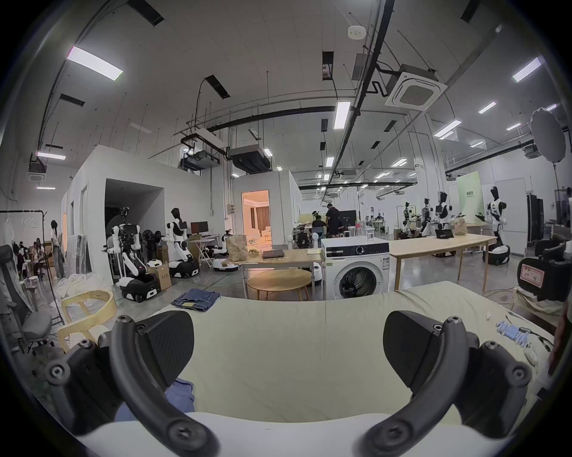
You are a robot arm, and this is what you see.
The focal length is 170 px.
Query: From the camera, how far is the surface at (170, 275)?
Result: About 311.5 centimeters from the camera.
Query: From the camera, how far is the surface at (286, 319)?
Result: About 80.5 centimeters from the camera.
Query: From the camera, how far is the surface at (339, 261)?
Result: About 136.1 centimeters from the camera.
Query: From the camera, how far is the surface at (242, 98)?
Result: About 429.1 centimeters from the camera.
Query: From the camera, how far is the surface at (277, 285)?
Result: About 167.8 centimeters from the camera.
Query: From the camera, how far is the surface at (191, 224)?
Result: About 478.4 centimeters from the camera.
